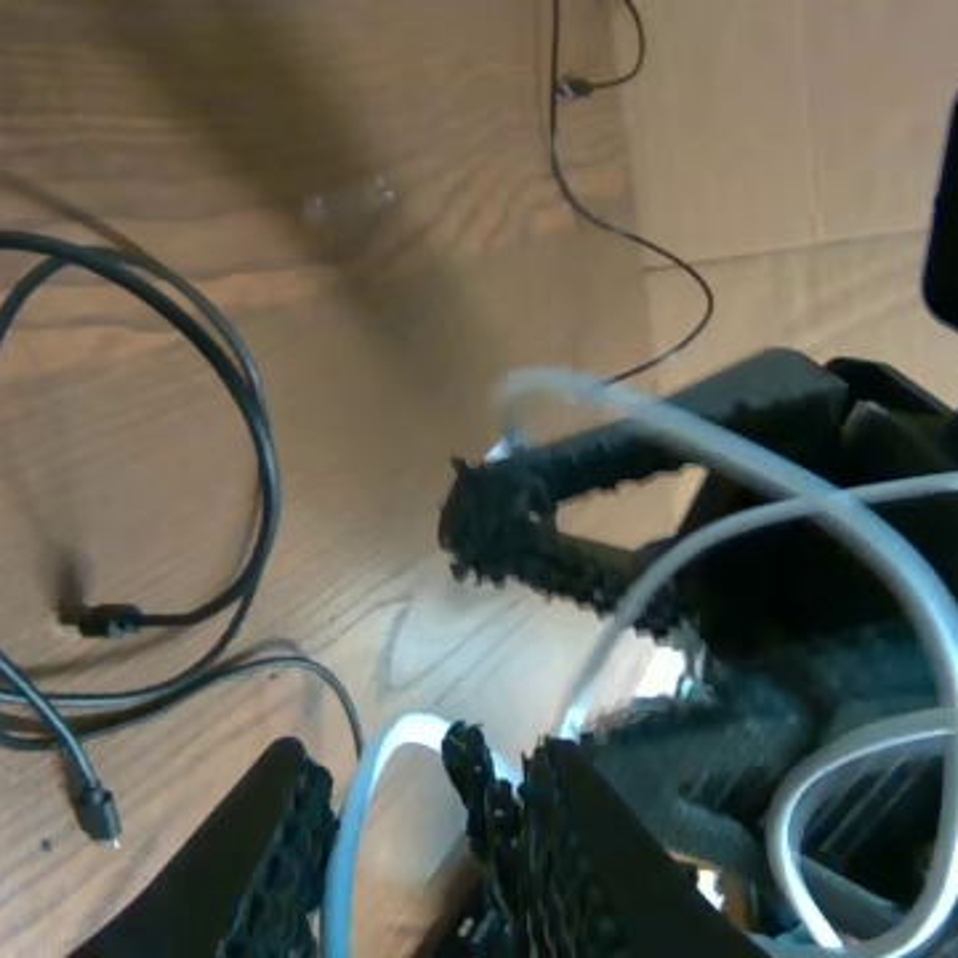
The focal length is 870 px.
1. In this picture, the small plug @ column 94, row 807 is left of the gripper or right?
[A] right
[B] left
[B]
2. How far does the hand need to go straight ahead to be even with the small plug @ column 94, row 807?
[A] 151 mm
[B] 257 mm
[A]
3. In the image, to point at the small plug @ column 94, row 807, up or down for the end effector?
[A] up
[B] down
[B]
